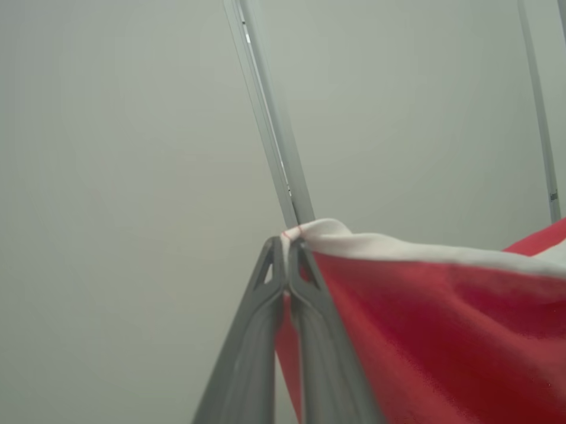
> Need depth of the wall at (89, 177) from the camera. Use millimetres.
That's 478 mm.
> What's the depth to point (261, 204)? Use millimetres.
607 mm.
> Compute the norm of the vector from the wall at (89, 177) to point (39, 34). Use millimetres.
Close to 229 mm.
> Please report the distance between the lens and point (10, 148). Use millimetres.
I'd say 433 mm.
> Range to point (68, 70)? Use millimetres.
That's 465 mm.
